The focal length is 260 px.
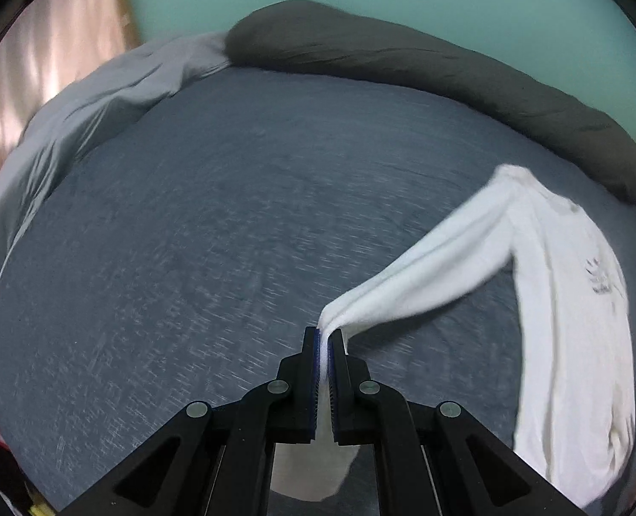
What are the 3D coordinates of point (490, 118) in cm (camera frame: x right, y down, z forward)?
(54.0, -44.3, 60.8)

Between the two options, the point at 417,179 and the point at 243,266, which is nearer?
the point at 243,266

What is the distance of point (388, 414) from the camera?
6.4 centimetres

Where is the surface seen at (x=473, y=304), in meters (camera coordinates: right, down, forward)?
(0.177, 0.053, 0.259)

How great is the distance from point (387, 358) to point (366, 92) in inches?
25.31

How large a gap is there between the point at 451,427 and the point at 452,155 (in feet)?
1.659

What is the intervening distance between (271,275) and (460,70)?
2.513 ft

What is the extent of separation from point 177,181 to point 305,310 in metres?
0.285

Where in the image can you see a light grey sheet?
(78, 116)

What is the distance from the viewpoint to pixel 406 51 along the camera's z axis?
52.9 cm

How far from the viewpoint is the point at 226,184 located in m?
0.347

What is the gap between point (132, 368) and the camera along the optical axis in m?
0.198

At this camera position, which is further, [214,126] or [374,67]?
[374,67]

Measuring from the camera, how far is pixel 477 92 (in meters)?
0.570

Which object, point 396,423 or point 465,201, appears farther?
point 465,201

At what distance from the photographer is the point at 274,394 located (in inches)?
2.90

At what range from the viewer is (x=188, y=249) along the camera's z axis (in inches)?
11.09

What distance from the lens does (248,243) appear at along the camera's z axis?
0.289 m
